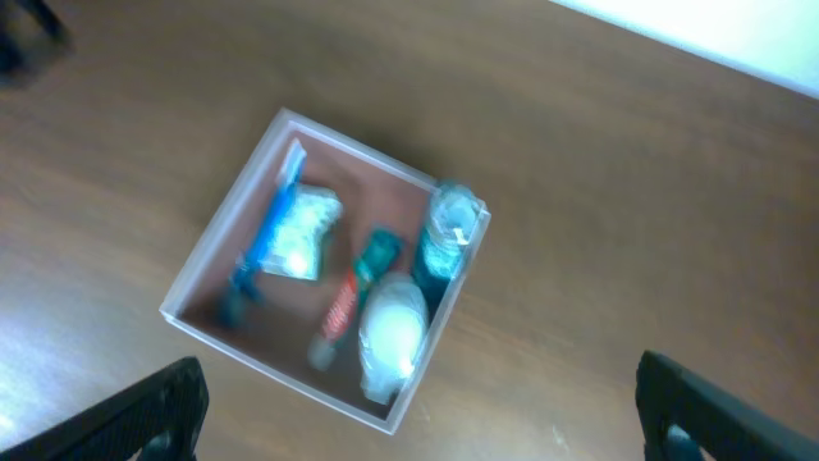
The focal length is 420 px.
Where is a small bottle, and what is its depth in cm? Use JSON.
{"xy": [448, 229], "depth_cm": 25.4}
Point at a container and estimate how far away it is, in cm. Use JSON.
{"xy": [381, 190], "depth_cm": 41.9}
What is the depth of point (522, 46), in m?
0.502
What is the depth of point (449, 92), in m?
0.479
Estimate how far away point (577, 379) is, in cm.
40.8
